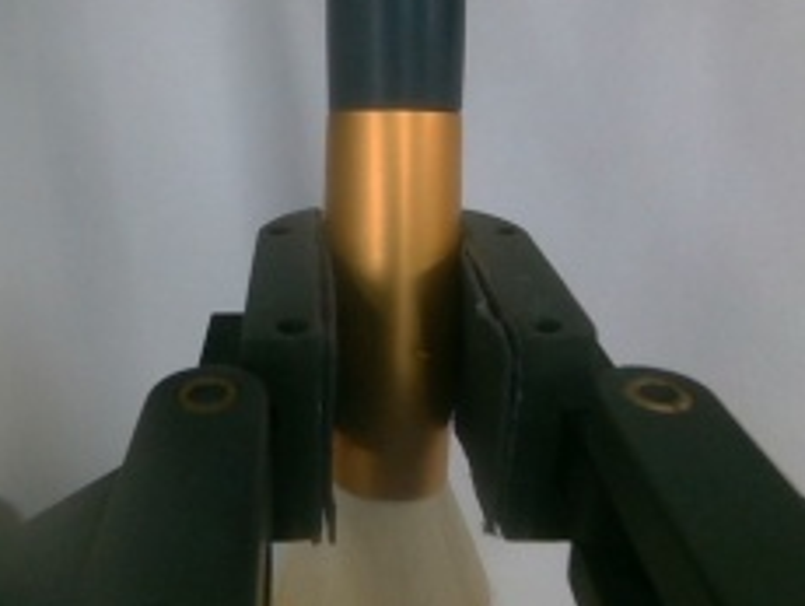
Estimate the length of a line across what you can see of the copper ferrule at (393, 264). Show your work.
Real span ~ 4.2 cm
Edge pixels: (393, 110), (393, 499)
Span in the image = 499 - 110 = 389 px
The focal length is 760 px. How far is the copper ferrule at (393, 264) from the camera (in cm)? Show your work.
Depth = focal length * real span / span in the image = 760 * 4.2 / 389 = 8.2 cm
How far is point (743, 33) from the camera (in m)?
0.19
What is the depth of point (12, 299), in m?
0.19
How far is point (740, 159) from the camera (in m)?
0.18
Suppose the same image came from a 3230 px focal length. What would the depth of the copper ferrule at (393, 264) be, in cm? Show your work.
Depth = focal length * real span / span in the image = 3230 * 4.2 / 389 = 34.9 cm
